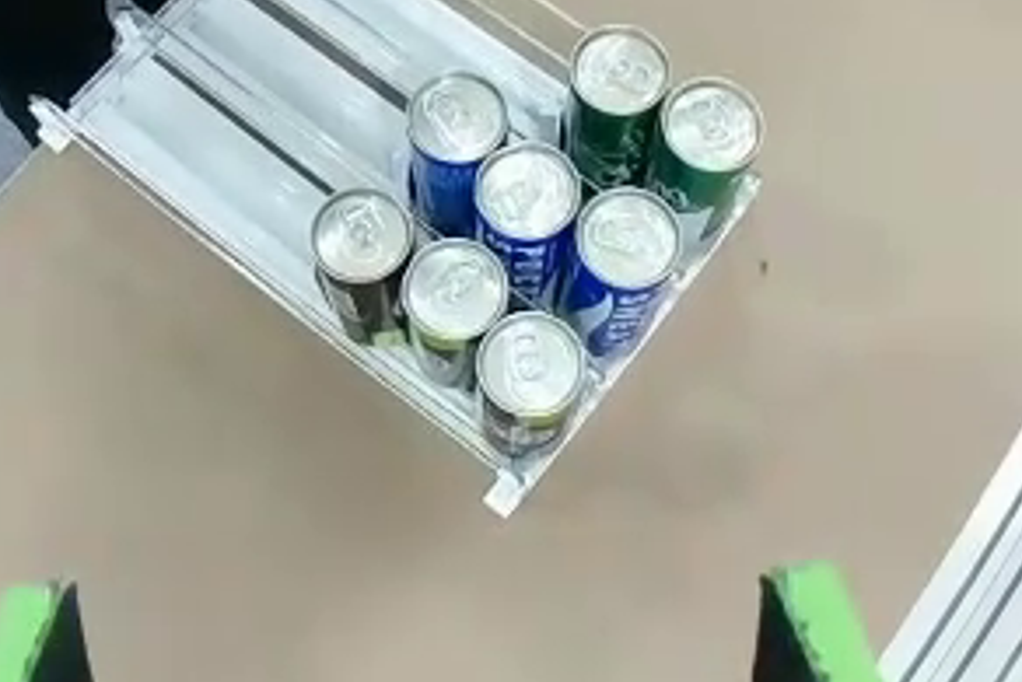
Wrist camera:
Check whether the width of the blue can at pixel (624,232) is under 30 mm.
no

